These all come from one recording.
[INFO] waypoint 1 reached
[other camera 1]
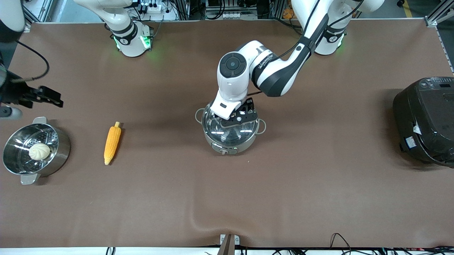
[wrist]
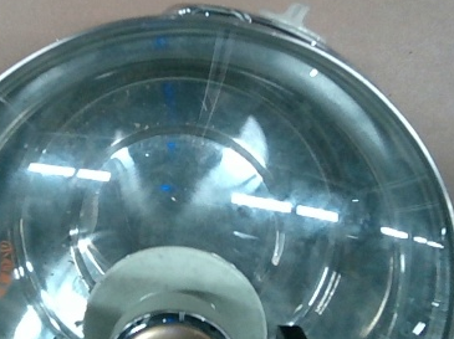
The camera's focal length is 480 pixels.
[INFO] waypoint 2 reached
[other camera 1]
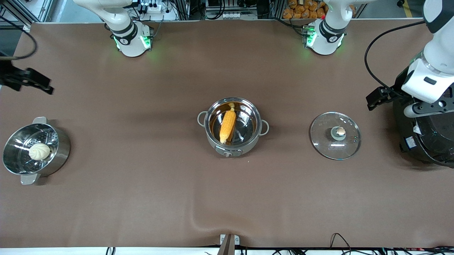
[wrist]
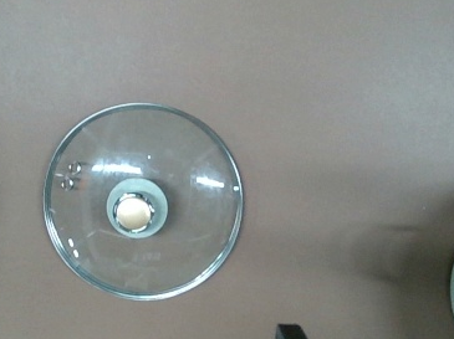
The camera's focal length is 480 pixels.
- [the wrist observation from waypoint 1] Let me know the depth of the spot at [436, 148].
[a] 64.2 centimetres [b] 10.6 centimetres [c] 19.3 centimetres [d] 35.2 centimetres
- [d] 35.2 centimetres
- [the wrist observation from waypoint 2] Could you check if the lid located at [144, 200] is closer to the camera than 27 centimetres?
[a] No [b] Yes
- [a] No
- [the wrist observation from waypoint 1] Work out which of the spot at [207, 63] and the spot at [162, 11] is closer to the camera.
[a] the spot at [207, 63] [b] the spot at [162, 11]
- [a] the spot at [207, 63]
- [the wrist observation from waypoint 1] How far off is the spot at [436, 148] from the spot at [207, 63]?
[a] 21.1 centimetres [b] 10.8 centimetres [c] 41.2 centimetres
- [a] 21.1 centimetres
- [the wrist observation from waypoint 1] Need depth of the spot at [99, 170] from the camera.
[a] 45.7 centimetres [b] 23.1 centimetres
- [b] 23.1 centimetres
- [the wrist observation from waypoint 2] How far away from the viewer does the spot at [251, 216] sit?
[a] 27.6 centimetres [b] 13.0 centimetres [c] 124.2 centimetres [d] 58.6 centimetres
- [d] 58.6 centimetres
